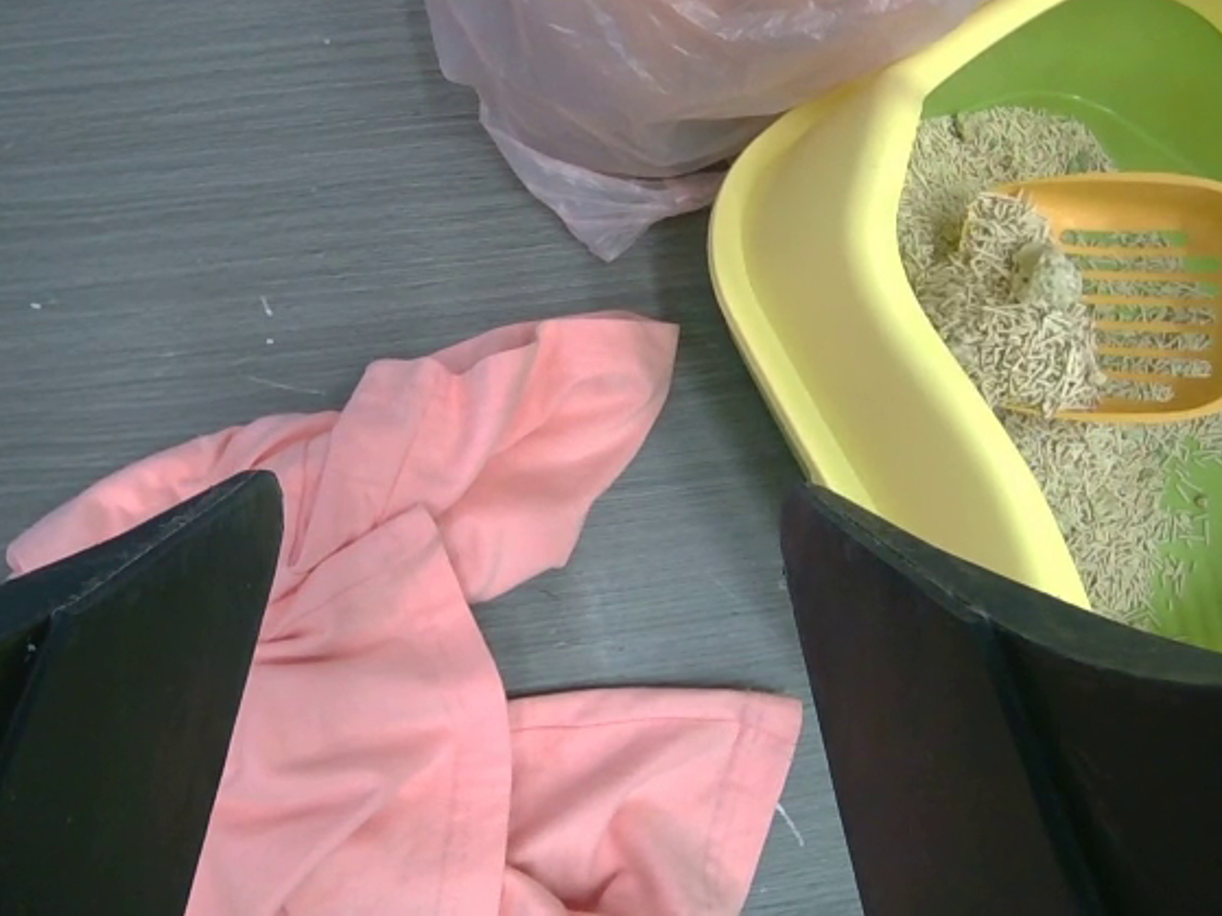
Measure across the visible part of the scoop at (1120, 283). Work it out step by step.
Real span ≈ 10.5 cm
Edge pixels: (1120, 173), (1120, 418)
Span in pixels = 418 − 173 = 245 px
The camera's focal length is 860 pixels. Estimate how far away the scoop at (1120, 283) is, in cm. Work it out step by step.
Depth = focal length × real span / span in pixels = 860 × 10.5 / 245 = 36.9 cm
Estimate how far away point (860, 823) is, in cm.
11.3
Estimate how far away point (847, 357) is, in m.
0.299
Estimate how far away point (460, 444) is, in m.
0.364
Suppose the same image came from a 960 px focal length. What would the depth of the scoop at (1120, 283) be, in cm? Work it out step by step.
Depth = focal length × real span / span in pixels = 960 × 10.5 / 245 = 41.1 cm
